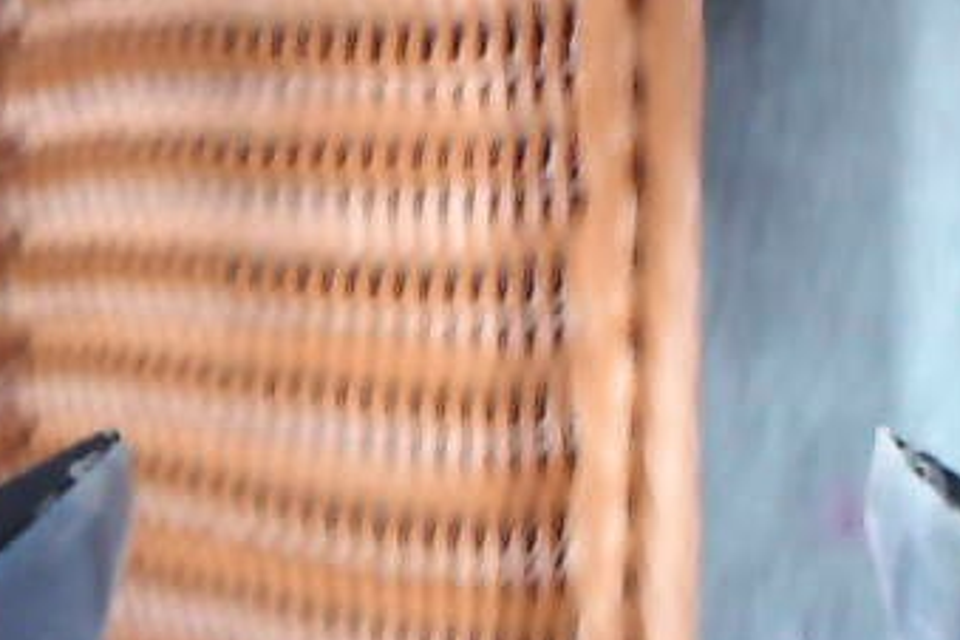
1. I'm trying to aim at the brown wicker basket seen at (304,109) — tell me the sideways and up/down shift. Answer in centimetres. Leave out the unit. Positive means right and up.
(-4.0, 0.6)
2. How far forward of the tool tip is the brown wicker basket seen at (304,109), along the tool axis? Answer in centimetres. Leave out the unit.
11.4
